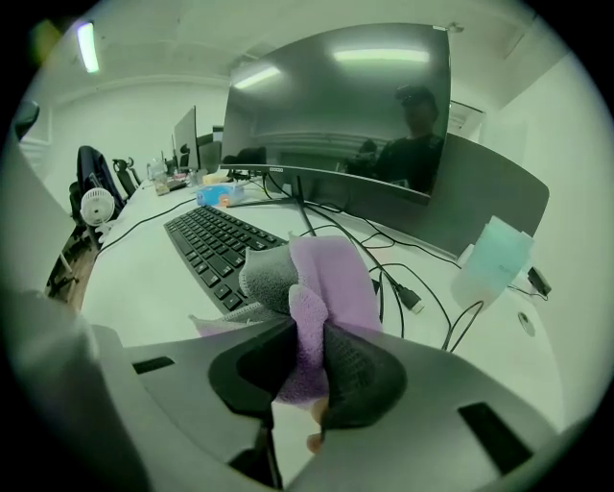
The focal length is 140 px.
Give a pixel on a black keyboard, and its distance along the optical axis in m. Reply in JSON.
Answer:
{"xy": [213, 247], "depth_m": 0.199}

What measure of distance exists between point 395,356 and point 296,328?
66mm

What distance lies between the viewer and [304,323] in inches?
3.77

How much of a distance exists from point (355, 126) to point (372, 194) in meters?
0.17

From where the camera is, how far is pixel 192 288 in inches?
6.20

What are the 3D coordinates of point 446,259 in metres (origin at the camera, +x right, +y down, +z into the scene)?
(0.308, 0.024, 0.260)

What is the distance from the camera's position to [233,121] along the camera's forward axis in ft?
1.16

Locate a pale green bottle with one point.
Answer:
(492,258)

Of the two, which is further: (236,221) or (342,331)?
(236,221)

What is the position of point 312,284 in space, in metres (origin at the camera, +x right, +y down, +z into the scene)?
(0.001, 0.026, 0.104)

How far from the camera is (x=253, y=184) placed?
2.070 ft

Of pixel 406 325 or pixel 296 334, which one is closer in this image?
pixel 296 334

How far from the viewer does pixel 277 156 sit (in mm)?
307

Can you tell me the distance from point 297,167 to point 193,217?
0.867 feet

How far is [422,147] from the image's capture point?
164mm

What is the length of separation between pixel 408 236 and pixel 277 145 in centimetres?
39.0

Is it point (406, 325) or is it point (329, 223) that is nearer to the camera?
point (406, 325)

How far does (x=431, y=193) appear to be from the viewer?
17.7cm

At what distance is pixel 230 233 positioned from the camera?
0.753 feet
